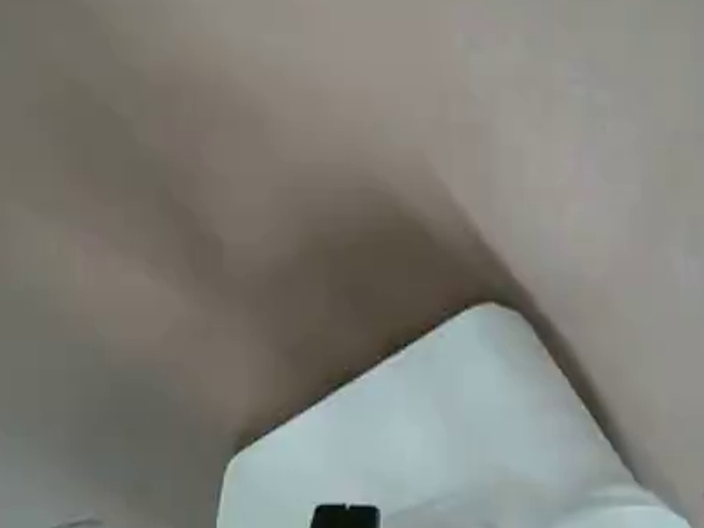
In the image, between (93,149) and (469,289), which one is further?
(469,289)

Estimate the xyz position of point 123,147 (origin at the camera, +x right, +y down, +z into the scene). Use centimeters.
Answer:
(-6.8, -3.4, 20.9)

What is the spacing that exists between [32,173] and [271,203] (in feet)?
0.234

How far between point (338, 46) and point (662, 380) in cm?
18.4

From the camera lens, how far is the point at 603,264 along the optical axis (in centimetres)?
24.1

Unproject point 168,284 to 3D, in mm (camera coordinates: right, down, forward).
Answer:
(-61, 7, 230)

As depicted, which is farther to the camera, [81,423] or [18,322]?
[81,423]

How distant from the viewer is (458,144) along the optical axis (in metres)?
0.217

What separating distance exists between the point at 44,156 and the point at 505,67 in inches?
5.51

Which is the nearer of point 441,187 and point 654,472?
point 441,187

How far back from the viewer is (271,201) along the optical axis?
220 mm

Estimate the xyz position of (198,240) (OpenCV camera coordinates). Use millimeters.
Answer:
(-50, -7, 224)

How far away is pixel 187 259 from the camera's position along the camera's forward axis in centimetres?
22.7

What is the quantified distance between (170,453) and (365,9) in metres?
0.177

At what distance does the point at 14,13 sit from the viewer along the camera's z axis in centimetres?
19.0

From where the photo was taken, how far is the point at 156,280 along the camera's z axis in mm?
229

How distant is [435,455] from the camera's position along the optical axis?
187mm

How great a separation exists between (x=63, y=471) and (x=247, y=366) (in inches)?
3.44

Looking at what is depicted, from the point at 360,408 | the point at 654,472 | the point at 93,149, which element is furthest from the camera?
the point at 654,472

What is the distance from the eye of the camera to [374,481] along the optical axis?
0.635 feet

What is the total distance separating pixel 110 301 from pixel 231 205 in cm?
5.4

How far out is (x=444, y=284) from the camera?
0.785 feet

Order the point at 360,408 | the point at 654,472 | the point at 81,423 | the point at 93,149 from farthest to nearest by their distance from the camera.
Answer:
the point at 654,472, the point at 81,423, the point at 360,408, the point at 93,149
